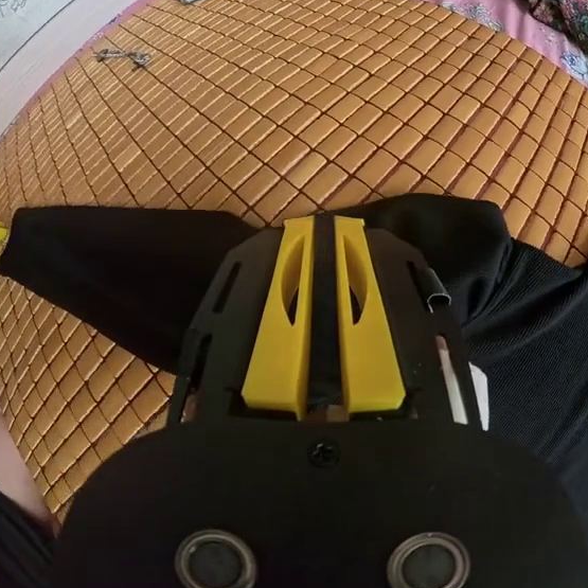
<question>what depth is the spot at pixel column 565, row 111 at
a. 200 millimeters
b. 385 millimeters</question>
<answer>a</answer>
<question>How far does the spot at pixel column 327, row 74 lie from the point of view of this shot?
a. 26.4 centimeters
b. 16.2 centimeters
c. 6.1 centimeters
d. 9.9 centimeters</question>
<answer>a</answer>
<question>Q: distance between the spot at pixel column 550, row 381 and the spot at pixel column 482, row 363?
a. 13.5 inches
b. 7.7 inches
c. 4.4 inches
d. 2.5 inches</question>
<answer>d</answer>
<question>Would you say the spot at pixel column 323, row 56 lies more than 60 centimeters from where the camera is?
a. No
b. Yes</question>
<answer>a</answer>
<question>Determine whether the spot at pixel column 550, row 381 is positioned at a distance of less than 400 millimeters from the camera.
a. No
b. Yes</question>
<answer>b</answer>
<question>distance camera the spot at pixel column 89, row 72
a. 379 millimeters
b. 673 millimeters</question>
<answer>a</answer>
